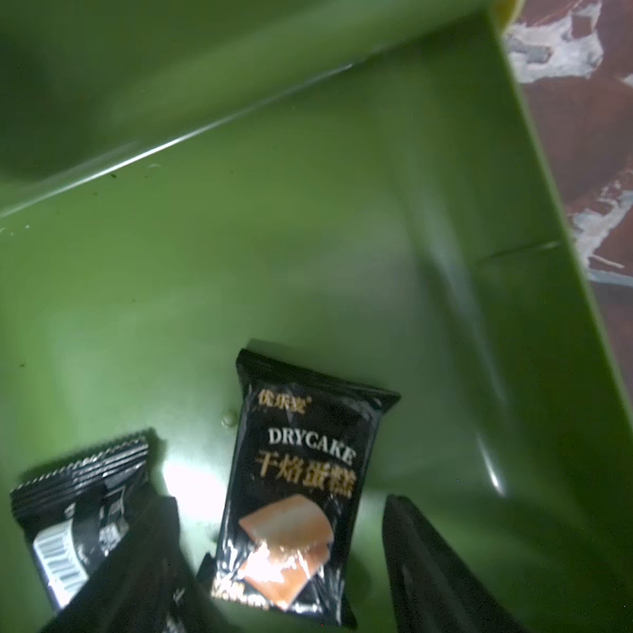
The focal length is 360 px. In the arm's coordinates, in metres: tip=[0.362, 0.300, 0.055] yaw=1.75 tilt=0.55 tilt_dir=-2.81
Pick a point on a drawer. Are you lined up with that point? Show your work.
Drawer: pixel (328, 272)
Where the gripper would land: (286, 487)
Error right in the picture ~ 0.014 m
Error up in the picture ~ 0.067 m
Picture right, in the arm's axes = (cos(yaw), sin(yaw)) = (cos(1.75), sin(1.75)) = (-0.178, 0.984)
Picture up, in the arm's axes = (-sin(yaw), cos(yaw)) = (-0.984, -0.178)
Move = error right * picture right + error up * picture up = 0.014 * (-0.178, 0.984) + 0.067 * (-0.984, -0.178) = (-0.068, 0.002) m
New position = tip + move = (0.362, 0.300) + (-0.068, 0.002) = (0.294, 0.302) m
Length of the move = sqrt((-0.068)**2 + 0.002**2) = 0.068 m
Lined up (within 0.02 m)? 0.068 >= 0.02, so no
